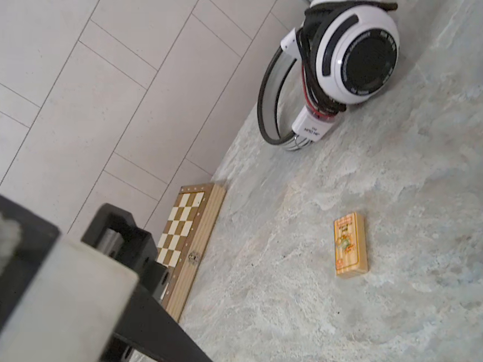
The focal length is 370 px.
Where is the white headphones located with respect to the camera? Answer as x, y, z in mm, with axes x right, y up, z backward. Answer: (113, 165, -398)
